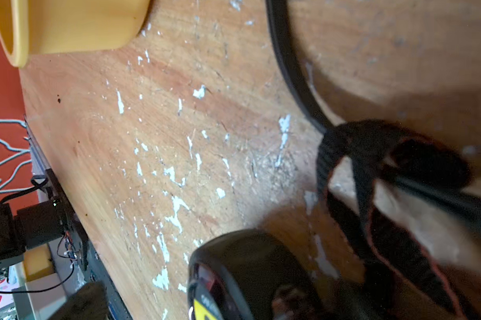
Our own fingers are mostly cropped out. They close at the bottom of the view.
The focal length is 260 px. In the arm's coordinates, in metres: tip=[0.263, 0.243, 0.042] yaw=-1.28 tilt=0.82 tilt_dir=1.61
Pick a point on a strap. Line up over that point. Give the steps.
Strap: pixel (386, 249)
Going straight down, the gripper lands at: (226, 298)
Gap right in the image ≈ 0.040 m
Gap up in the image ≈ 0.028 m
Image right, in the arm's axes = (cos(yaw), sin(yaw)) = (cos(-1.28), sin(-1.28)) = (0.287, -0.958)
Image up, in the arm's axes = (-sin(yaw), cos(yaw)) = (0.958, 0.287)
Move = gap right * image right + gap up * image up = 0.040 * (0.287, -0.958) + 0.028 * (0.958, 0.287) = (0.038, -0.030) m
Goal = tip + move = (0.263, 0.243) + (0.038, -0.030) = (0.301, 0.213) m
Length of the move = sqrt(0.038^2 + (-0.030)^2) = 0.048 m
Lined up before the move (within 0.02 m)? 0.048 >= 0.02, so no
